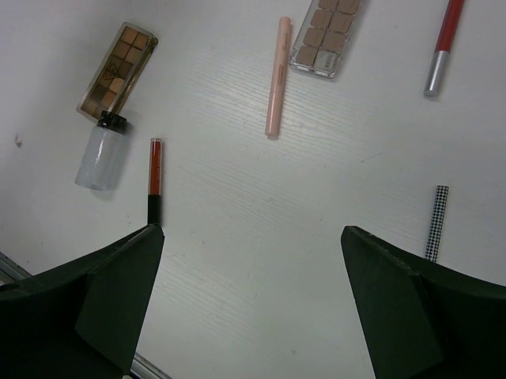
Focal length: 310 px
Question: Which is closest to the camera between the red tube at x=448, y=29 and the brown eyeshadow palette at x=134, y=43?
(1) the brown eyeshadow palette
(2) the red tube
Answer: 2

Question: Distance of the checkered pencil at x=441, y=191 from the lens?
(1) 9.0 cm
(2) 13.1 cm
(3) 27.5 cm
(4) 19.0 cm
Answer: 3

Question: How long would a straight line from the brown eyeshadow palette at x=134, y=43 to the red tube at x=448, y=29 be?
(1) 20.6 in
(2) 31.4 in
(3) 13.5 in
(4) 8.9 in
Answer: 3

